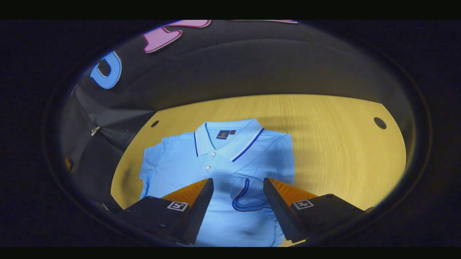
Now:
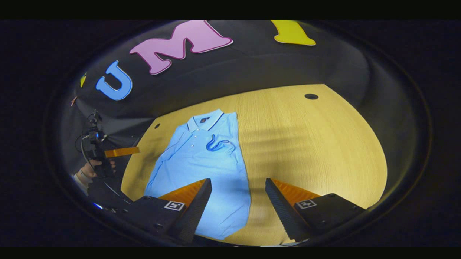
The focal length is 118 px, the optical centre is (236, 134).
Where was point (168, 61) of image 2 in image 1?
[177, 32]
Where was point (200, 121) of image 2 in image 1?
[218, 136]
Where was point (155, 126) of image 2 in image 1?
[152, 124]
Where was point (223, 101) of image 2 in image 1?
[256, 101]
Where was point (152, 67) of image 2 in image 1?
[150, 43]
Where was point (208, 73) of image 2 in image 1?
[241, 54]
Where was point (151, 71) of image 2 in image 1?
[147, 48]
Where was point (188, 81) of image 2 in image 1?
[203, 63]
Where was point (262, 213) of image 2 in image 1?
out of view
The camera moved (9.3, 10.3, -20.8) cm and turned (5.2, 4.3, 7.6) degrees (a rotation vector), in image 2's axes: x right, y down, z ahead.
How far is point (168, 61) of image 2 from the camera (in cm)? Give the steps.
Match in image 1: (177, 32)
Lens distortion: too large to triangulate
Depth ≈ 38.5 cm
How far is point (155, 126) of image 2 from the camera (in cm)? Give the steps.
Match in image 1: (152, 124)
Lens distortion: too large to triangulate
Depth ≈ 67.8 cm
